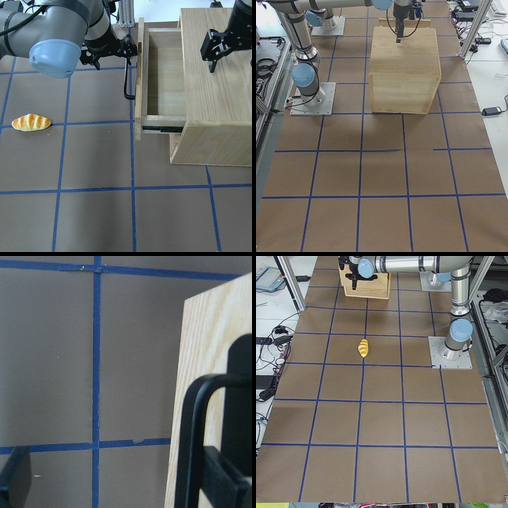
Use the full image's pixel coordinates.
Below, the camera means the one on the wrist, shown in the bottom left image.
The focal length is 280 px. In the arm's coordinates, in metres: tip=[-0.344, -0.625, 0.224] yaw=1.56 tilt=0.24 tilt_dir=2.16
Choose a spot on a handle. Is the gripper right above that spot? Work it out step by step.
Handle: at (195, 440)
Going straight down, the gripper lands at: (73, 404)
Offset right in the image ≈ 0.034 m
Offset up in the image ≈ 0.013 m (as if seen from straight overhead; perspective puts the point's pixel below the landing spot)
Image right, in the arm's axes = (cos(yaw), sin(yaw)) = (cos(1.56), sin(1.56)) = (0.011, 1.000)
Image up, in the arm's axes = (-sin(yaw), cos(yaw)) = (-1.000, 0.011)
Move = offset right × image right + offset up × image up = 0.034 × (0.011, 1.000) + 0.013 × (-1.000, 0.011) = (-0.013, 0.034) m
New position = tip + move = (-0.344, -0.625) + (-0.013, 0.034) = (-0.357, -0.591) m
Length of the move = √((-0.013)² + 0.034²) = 0.036 m
Lined up (within 0.02 m)? 0.036 ≥ 0.02, so no
